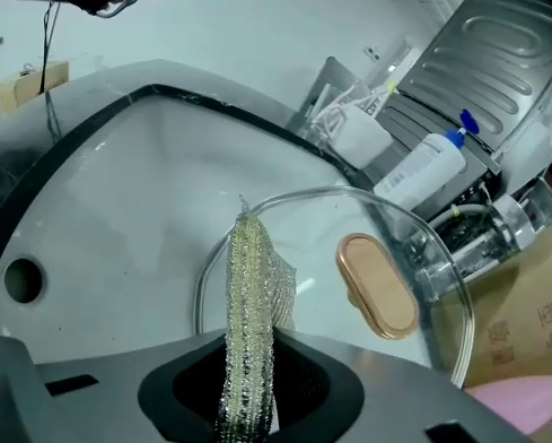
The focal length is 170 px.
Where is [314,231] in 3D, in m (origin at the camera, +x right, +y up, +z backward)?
(0.061, -0.015, -0.267)

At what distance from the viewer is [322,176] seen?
289mm

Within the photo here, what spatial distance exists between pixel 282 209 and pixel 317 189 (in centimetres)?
5.8

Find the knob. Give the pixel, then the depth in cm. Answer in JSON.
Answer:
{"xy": [376, 284], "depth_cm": 9.4}

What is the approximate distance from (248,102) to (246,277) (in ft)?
0.917

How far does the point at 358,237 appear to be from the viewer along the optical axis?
4.62 inches

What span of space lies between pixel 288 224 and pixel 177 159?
0.572 ft

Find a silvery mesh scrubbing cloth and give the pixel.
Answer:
(250,293)

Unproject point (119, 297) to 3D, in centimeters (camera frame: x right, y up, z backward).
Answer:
(-12.4, -5.8, -9.5)

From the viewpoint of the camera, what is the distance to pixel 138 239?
13.9 centimetres

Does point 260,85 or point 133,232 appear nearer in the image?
point 133,232

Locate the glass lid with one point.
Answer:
[320,241]

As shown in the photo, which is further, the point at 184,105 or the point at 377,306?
the point at 184,105

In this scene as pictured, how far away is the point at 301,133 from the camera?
0.271 metres

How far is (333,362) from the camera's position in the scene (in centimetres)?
5.7

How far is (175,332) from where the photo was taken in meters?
0.116

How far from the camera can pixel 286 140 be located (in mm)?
241

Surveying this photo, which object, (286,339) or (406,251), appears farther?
(406,251)

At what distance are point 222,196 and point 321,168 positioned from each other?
0.169m

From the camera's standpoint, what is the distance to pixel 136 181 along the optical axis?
0.495ft
